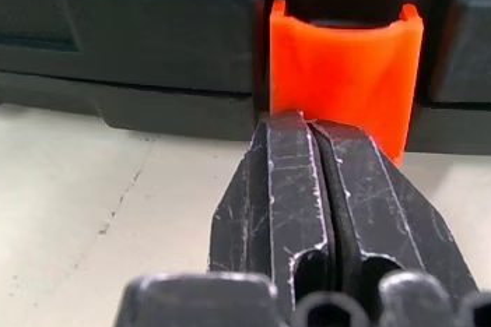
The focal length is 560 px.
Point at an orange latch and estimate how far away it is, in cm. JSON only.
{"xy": [344, 76], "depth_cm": 9.6}
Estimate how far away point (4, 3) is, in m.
0.112
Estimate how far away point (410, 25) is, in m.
0.099
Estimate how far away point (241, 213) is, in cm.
7.1
